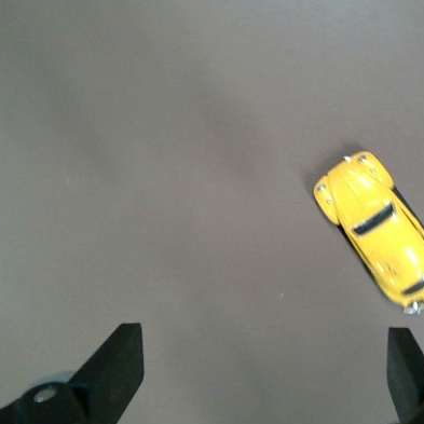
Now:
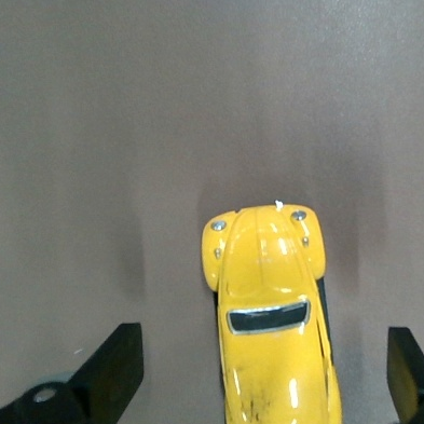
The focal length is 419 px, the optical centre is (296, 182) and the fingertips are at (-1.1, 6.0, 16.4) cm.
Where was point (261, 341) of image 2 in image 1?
[376, 233]
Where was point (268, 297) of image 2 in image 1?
[368, 211]
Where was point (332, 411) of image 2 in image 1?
out of view
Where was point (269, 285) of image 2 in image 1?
[365, 204]
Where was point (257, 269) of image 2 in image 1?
[355, 199]
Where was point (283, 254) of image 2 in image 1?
[364, 184]
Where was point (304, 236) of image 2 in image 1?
[371, 169]
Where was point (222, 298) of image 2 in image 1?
[344, 224]
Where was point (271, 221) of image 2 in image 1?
[348, 170]
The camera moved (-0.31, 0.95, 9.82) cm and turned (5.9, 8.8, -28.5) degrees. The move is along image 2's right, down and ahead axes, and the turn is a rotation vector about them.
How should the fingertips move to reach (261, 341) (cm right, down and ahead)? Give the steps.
Match in image 1: (376, 233)
Lens distortion: small
Corrected for the turn = (376, 233) rotated by (-5.9, -8.8, 28.5) degrees = (269, 292)
Parallax in y = 292 - 341 = -49 px
Pixels from centre = 292 - 182 = 110 px
Depth = (focal length * move down - pixels from centre * move ahead) / parallax = (419 * 0.95 - 110 * 9.82) / (-49) = (398.05 - 1080.2) / (-49) = -682.15 / (-49) = 13.9 cm
Right of the camera = (x - centre x) * depth / focal length = (261 - 296) * 13.9 / 419 = -1.2 cm
Down from the camera = (y - centre y) * depth / focal length = (341 - 182) * 13.9 / 419 = 5.3 cm
From the fingertips = (right, down, depth) - fingertips = (-1.2, 5.3, 13.9) - (-1.1, 6.0, 16.4) = (-0.1, -0.7, -2.5) cm
Is that point where the fingertips would close? yes
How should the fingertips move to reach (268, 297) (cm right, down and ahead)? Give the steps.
Match in image 1: (368, 211)
Lens distortion: small
Corrected for the turn = (368, 211) rotated by (-5.9, -8.8, 28.5) degrees = (273, 268)
Parallax in y = 268 - 297 = -29 px
Pixels from centre = 268 - 182 = 86 px
Depth = (focal length * move down - pixels from centre * move ahead) / parallax = (419 * 0.95 - 86 * 9.82) / (-29) = (398.05 - 844.52) / (-29) = -446.47 / (-29) = 15.4 cm
Right of the camera = (x - centre x) * depth / focal length = (268 - 296) * 15.4 / 419 = -1.0 cm
Down from the camera = (y - centre y) * depth / focal length = (297 - 182) * 15.4 / 419 = 4.2 cm
From the fingertips = (right, down, depth) - fingertips = (-1.0, 4.2, 15.4) - (-1.1, 6.0, 16.4) = (0.1, -1.8, -1.0) cm
Is that point where the fingertips would close? no
